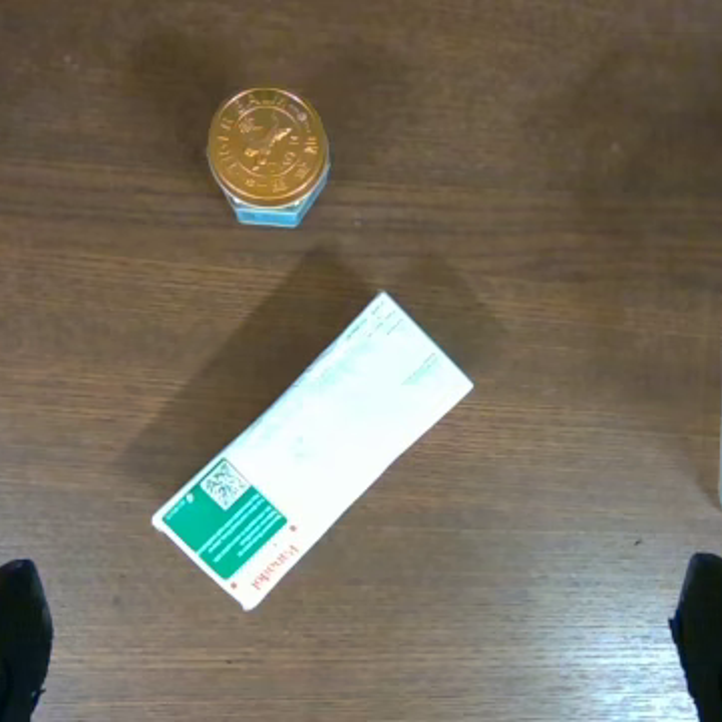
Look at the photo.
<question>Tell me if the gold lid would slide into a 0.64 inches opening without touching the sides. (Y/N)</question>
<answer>N</answer>
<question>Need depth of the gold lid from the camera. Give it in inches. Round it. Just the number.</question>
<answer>9</answer>
